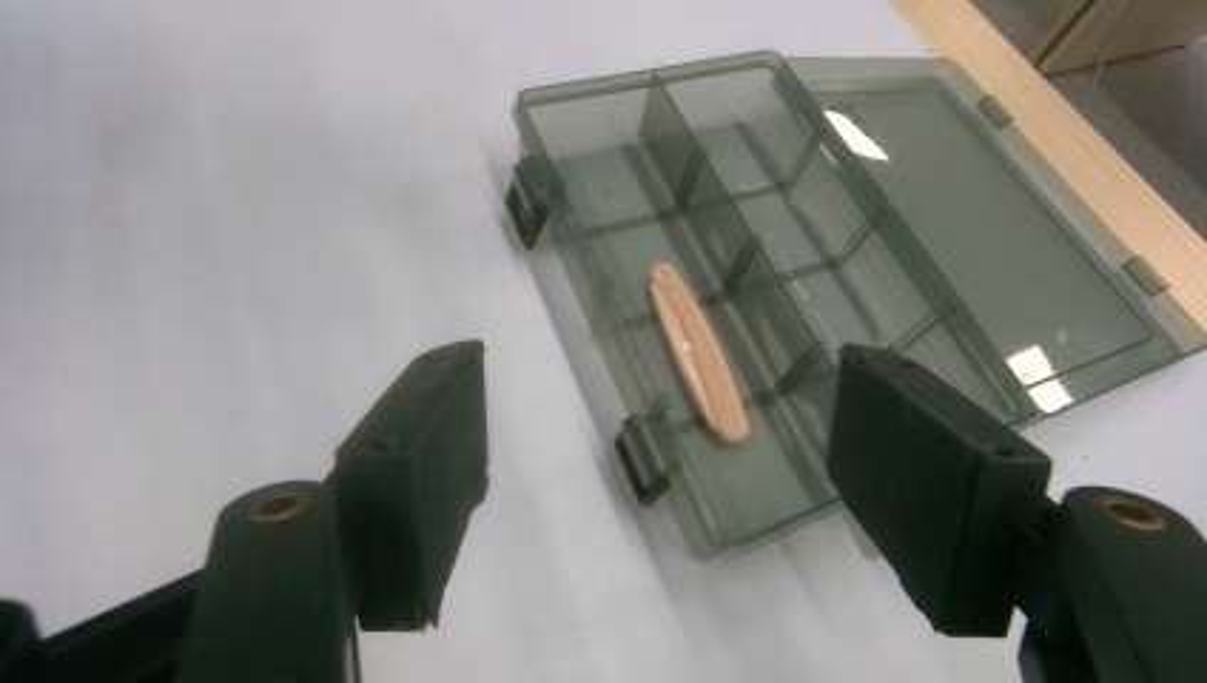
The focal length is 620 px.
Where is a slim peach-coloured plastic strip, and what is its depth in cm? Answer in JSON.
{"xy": [701, 362], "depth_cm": 24.1}
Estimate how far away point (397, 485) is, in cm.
6.6
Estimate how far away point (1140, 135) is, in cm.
140.6
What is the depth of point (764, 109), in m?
0.308
